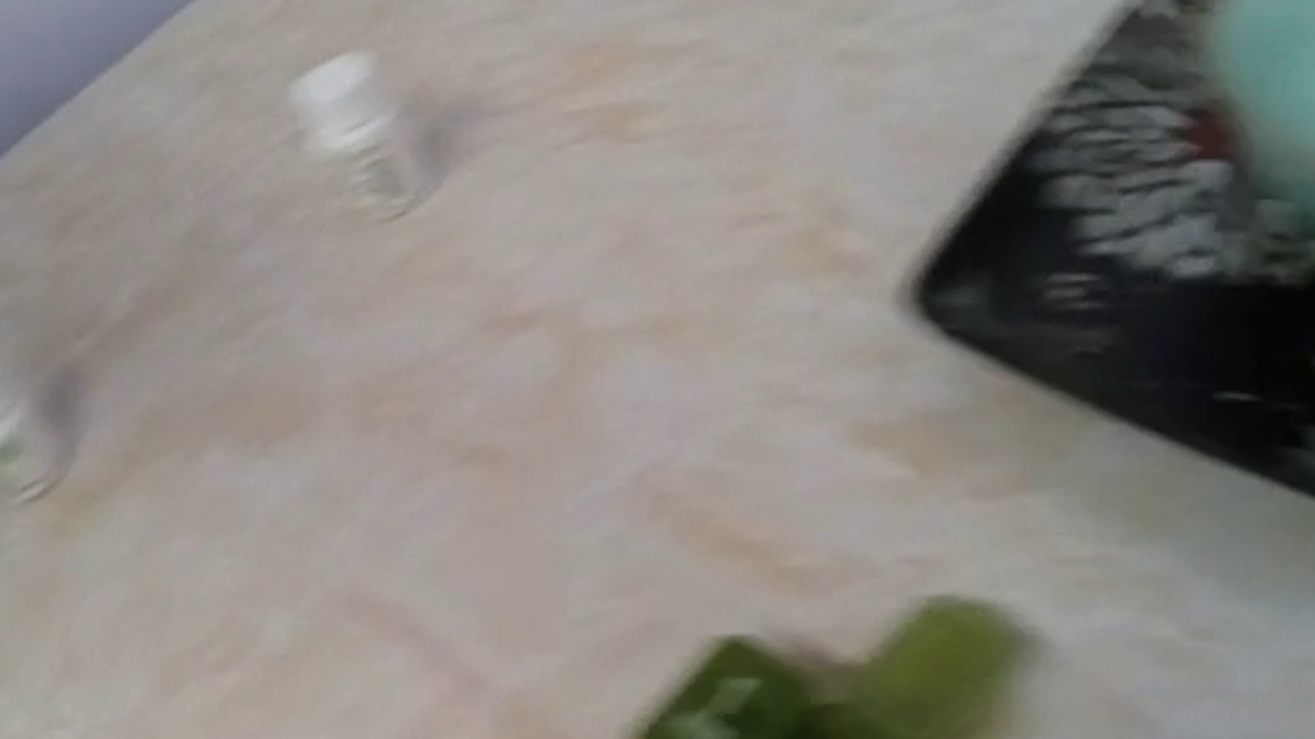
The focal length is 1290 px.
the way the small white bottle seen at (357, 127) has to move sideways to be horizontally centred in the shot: right.
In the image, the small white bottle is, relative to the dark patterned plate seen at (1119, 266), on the left.
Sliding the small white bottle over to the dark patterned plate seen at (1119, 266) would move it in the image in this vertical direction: down.
